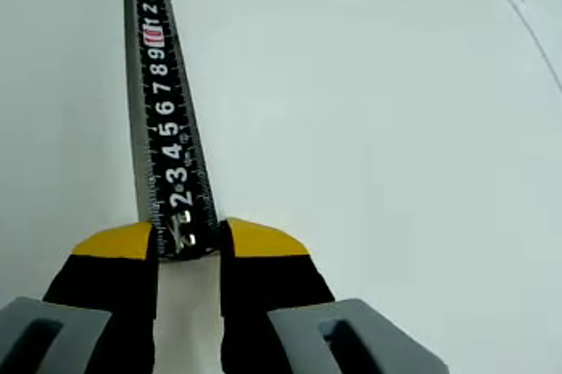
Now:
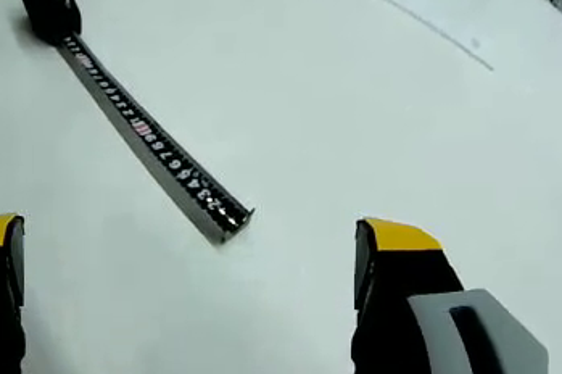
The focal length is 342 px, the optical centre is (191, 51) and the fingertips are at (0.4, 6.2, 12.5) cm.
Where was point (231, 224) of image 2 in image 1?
[182, 243]
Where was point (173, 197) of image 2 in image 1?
[134, 156]
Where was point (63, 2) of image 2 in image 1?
out of view
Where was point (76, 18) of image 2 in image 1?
out of view
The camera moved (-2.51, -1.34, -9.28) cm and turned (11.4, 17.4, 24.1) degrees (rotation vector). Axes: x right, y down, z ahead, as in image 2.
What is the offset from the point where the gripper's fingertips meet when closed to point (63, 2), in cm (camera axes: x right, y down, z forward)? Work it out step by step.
In image 1: out of view, so can't triangulate
Estimated depth ≈ 31.9 cm
Right of the camera ≈ -12.6 cm
Down from the camera ≈ -4.9 cm
From the fingertips = (right, down, depth) − fingertips = (-12.6, -4.9, 31.9) − (0.4, 6.2, 12.5) = (-13.0, -11.1, 19.4) cm
Between the fingers? no
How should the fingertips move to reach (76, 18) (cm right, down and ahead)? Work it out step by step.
In image 1: out of view, so can't triangulate
Estimated depth ≈ 33.4 cm
Right of the camera ≈ -11.7 cm
Down from the camera ≈ -3.4 cm
From the fingertips = (right, down, depth) − fingertips = (-11.7, -3.4, 33.4) − (0.4, 6.2, 12.5) = (-12.1, -9.6, 20.9) cm
Between the fingers? no
